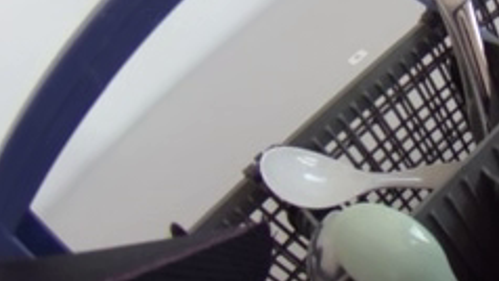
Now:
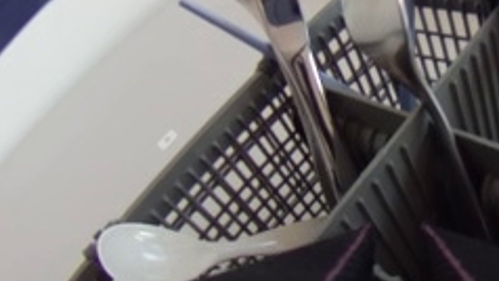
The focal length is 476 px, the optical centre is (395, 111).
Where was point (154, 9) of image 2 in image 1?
out of view
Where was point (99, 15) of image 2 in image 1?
out of view
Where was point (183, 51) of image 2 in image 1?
out of view
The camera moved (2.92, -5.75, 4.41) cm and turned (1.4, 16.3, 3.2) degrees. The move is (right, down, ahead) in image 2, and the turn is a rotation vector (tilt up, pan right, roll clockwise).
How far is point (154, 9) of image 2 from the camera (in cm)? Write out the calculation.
Match in image 1: out of view, so can't triangulate
Depth: about 58.8 cm
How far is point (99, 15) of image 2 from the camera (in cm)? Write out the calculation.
Match in image 1: out of view, so can't triangulate
Depth: about 53.1 cm
